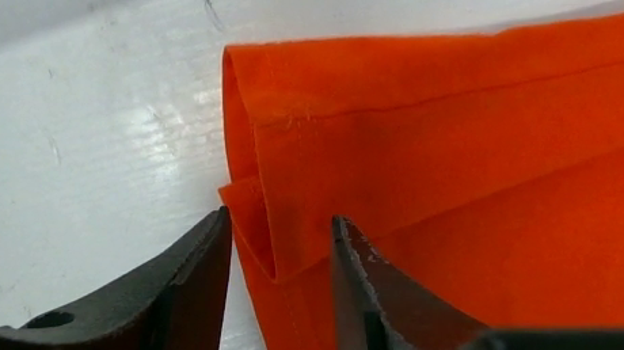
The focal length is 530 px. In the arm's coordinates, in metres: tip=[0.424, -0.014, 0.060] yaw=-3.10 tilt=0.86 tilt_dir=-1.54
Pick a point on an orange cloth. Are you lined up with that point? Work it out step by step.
Orange cloth: pixel (541, 170)
Where the gripper would land if it went straight down: (282, 216)
Offset right in the image ≈ 0.089 m
Offset up in the image ≈ 0.015 m
Image right, in the arm's axes = (cos(yaw), sin(yaw)) = (cos(-3.10), sin(-3.10)) = (-0.999, -0.042)
Image up, in the arm's axes = (-sin(yaw), cos(yaw)) = (0.042, -0.999)
Move = offset right × image right + offset up × image up = 0.089 × (-0.999, -0.042) + 0.015 × (0.042, -0.999) = (-0.088, -0.019) m
Goal = tip + move = (0.424, -0.014) + (-0.088, -0.019) = (0.336, -0.033) m
Distance to move = √((-0.088)² + (-0.019)²) = 0.090 m
Lined up (within 0.02 m)? 0.090 ≥ 0.02, so no
